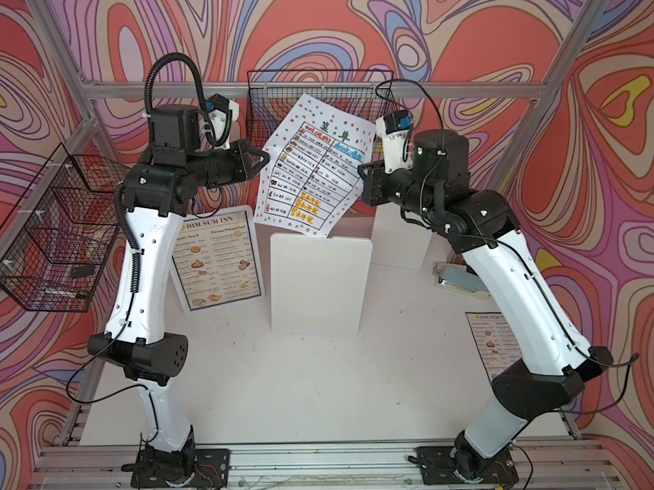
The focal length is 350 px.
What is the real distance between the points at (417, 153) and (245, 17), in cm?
59.1
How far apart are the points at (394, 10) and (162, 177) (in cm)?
69.7
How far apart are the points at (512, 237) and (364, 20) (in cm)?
65.0
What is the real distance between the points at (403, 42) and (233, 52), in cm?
41.5
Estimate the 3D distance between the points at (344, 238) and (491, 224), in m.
0.367
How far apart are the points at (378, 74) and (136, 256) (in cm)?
77.5
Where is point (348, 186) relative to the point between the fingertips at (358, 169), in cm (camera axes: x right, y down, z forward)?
-1.8, 3.2, 0.3
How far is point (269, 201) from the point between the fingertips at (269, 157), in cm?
8.7
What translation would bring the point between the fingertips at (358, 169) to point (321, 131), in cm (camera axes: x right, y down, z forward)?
-6.8, -7.9, 2.3
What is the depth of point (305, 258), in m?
0.791
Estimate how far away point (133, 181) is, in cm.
47.3
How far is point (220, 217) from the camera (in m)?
0.840
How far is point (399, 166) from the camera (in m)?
0.580
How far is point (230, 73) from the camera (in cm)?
90.3
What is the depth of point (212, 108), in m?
0.588
